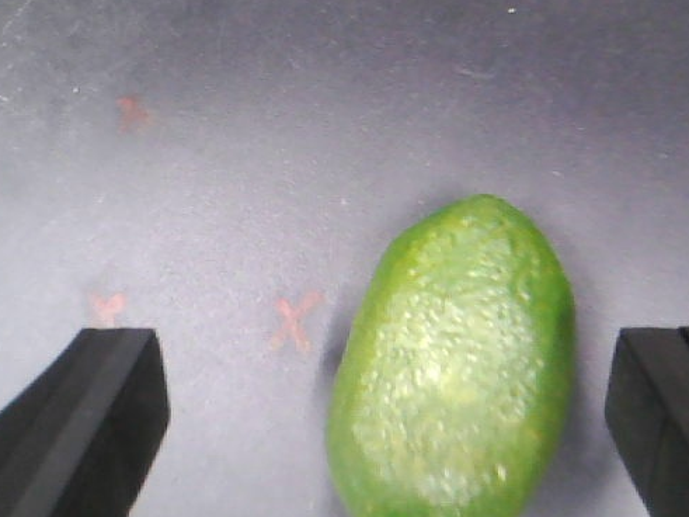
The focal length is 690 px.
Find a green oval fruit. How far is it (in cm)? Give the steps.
Location: (456, 370)
Edges: (347, 345), (564, 413)
Apparent span = √((564 - 347)² + (413 - 345)²) = 227 px
Actual span ≈ 5.4 cm
Depth = focal length · actual span / apparent span = 690 · 5.4 / 227 = 16.4 cm
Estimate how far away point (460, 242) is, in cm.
16.8
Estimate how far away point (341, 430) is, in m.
0.16
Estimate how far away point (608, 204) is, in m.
0.21
